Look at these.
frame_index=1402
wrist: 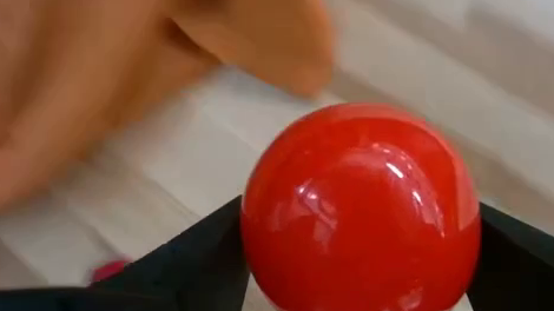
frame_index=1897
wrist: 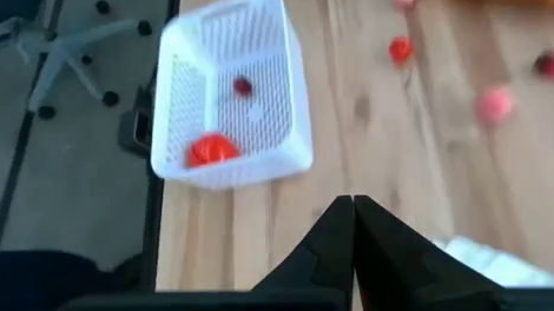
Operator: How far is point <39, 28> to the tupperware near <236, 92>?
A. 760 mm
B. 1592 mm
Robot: B. 1592 mm
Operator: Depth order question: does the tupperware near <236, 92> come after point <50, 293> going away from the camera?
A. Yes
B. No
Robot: B. No
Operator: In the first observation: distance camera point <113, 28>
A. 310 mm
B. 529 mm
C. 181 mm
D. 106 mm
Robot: C. 181 mm
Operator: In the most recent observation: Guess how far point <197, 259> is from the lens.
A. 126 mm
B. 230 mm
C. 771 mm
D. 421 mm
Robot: D. 421 mm
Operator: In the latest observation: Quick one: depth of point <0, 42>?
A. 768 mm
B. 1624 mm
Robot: B. 1624 mm
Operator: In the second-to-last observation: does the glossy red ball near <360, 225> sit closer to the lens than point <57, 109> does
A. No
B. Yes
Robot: B. Yes
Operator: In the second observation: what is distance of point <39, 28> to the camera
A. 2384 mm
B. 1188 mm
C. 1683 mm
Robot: C. 1683 mm
